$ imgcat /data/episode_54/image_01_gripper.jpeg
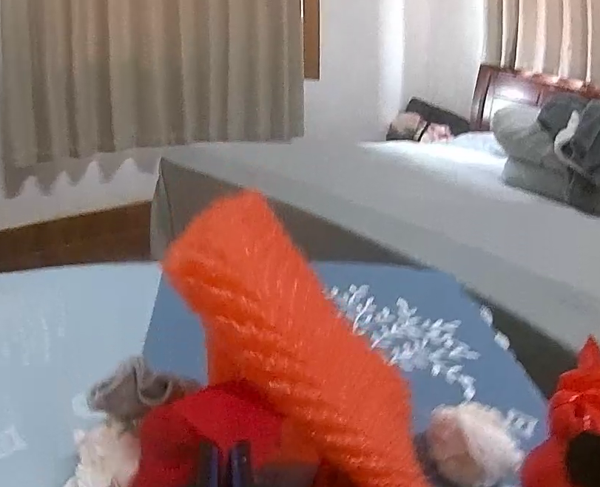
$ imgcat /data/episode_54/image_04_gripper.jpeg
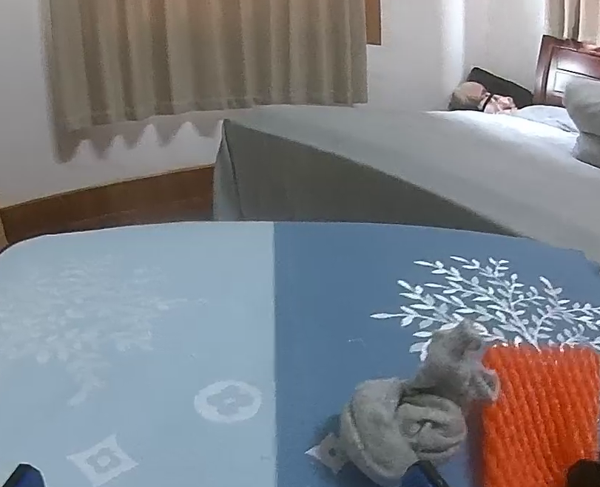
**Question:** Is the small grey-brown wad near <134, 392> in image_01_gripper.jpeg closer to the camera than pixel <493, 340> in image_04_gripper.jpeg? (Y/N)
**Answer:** Y

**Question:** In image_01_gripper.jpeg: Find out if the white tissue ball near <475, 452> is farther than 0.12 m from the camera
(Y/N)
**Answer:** Y

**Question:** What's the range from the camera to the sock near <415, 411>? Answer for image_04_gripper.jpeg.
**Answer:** Approximately 0.17 m

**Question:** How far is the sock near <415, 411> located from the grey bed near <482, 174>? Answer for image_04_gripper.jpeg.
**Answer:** Approximately 0.84 m

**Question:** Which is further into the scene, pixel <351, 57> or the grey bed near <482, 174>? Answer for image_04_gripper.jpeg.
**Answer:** Pixel <351, 57>

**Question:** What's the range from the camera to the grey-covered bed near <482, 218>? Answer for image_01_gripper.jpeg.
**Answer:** Approximately 0.99 m

